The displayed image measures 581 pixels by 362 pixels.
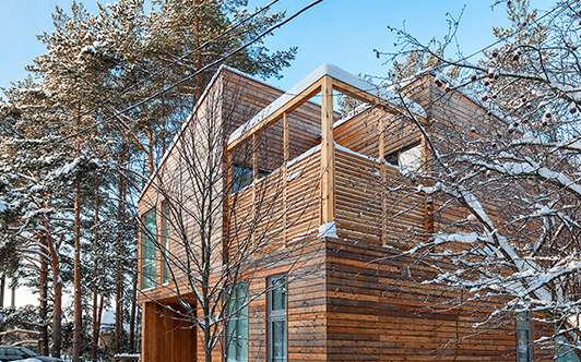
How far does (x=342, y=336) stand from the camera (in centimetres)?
742

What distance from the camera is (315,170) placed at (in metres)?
8.24

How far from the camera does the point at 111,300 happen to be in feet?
92.3

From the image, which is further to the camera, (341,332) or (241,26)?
(241,26)

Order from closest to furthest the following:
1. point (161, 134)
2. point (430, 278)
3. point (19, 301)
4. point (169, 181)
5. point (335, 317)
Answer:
point (335, 317) → point (430, 278) → point (169, 181) → point (161, 134) → point (19, 301)

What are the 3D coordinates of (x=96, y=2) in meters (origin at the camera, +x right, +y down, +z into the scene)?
(-7.51, -6.92, 21.05)

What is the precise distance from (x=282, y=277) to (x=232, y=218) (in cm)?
251

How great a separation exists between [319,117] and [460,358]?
6.03 meters

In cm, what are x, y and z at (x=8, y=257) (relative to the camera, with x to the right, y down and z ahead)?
(-1145, 316, 2168)

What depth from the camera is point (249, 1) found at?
2076 cm

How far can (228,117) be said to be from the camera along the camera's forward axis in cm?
775

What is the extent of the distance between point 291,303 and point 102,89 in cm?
1375

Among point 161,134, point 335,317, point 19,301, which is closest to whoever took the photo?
point 335,317

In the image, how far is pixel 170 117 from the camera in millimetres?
8827

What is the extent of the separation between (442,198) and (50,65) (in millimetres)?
16823

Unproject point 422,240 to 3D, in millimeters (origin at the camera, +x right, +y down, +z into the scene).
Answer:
(2275, 1029, 8824)

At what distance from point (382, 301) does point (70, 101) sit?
16515mm

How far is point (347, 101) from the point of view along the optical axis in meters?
24.3

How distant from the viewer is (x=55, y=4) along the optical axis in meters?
21.4

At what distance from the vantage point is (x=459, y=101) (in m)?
10.9

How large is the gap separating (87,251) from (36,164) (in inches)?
175

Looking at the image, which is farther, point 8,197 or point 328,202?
point 8,197

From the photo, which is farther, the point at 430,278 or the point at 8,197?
the point at 8,197
